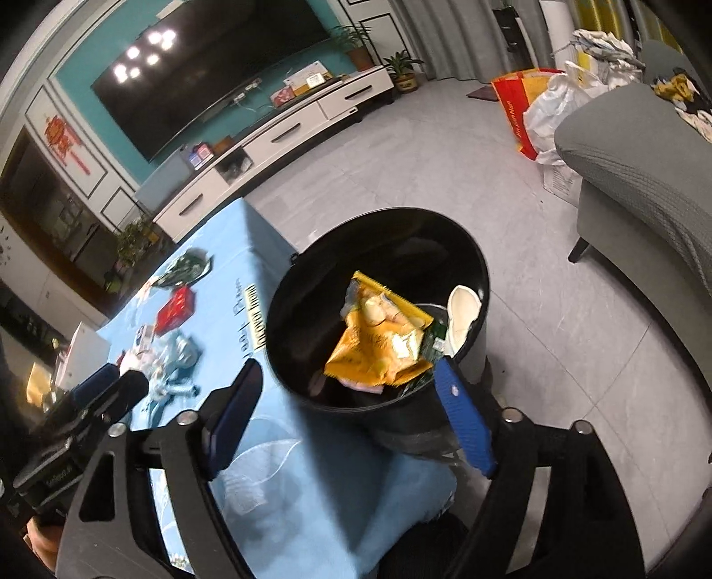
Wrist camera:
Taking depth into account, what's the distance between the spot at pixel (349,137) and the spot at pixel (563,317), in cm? roughly 165.8 centimeters
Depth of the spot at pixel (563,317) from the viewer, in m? The spot at pixel (563,317) sits about 0.502 meters away.
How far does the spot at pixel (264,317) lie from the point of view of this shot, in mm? The spot at pixel (264,317) sits about 299 millimeters away.
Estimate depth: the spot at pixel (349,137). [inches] It's about 64.8 inches away.
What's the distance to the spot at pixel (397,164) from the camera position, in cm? 118.6 centimeters or so.
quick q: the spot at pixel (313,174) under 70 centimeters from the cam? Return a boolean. false
